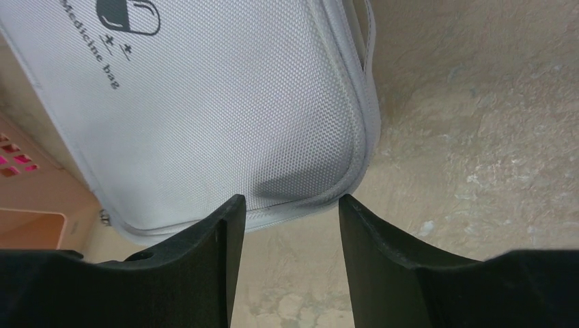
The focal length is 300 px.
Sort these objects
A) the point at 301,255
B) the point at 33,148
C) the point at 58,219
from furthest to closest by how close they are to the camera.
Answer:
1. the point at 58,219
2. the point at 33,148
3. the point at 301,255

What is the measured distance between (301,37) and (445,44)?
0.12 meters

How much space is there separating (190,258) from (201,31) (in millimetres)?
112

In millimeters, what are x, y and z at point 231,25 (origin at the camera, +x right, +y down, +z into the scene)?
(-29, -65, 134)

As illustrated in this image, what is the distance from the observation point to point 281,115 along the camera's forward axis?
141 mm

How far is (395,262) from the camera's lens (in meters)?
0.07

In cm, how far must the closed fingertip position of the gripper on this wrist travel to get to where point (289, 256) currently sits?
16.5

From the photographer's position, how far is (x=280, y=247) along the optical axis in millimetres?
298

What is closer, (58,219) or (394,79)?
(394,79)

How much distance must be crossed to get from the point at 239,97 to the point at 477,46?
152mm

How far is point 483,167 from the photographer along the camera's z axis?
20.6 cm

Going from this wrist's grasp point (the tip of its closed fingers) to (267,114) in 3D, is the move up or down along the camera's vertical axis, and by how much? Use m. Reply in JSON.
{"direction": "up", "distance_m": 0.041}

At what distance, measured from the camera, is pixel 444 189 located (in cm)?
22.1

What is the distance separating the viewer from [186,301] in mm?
68

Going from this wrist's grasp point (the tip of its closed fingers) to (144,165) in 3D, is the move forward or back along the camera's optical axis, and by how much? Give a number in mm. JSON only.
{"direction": "forward", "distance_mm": 39}

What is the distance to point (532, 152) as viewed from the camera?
192 millimetres

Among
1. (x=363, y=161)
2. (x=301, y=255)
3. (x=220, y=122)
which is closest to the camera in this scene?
(x=363, y=161)

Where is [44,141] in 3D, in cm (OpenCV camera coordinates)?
(-32.7, -3.6, 38.2)

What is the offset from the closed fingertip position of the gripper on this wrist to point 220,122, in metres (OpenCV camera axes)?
(-0.037, -0.040, 0.006)

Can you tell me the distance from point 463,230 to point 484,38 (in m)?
0.14

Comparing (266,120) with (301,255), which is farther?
(301,255)

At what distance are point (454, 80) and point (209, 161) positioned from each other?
0.540 ft

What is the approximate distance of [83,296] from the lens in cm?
4.0

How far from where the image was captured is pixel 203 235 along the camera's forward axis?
91 millimetres

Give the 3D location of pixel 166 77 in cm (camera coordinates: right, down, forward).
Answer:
(-6.9, -4.9, 15.8)

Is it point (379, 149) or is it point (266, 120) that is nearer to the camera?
point (266, 120)

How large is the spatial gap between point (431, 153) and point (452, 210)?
4.8 cm
